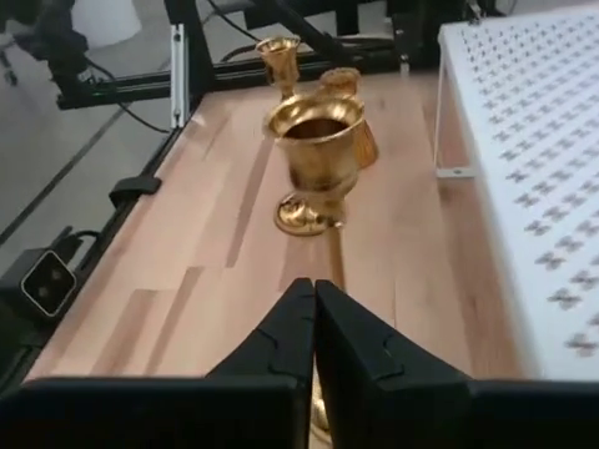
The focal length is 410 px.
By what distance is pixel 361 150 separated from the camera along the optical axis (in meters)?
0.425

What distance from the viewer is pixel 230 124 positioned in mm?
554

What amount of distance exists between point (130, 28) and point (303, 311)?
4.360m

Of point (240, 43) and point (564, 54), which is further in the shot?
point (240, 43)

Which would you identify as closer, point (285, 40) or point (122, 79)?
point (285, 40)

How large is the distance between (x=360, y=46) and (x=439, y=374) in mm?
639

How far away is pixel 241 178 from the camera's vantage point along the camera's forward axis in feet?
1.476

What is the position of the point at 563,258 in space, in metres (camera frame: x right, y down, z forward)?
(0.087, 0.011, 0.138)

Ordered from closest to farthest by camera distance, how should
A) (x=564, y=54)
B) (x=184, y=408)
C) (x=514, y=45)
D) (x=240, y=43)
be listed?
1. (x=184, y=408)
2. (x=564, y=54)
3. (x=514, y=45)
4. (x=240, y=43)

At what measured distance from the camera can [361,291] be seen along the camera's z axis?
1.018 ft

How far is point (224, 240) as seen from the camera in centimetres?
37.8

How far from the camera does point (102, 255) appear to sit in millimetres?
388

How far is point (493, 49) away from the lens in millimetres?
267

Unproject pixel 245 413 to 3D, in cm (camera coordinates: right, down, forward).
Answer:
(-0.5, 1.6, 3.4)

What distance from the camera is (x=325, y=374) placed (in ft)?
0.278

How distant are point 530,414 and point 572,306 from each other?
0.355 feet

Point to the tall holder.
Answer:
[315,139]

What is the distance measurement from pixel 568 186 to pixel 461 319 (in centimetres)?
14.2
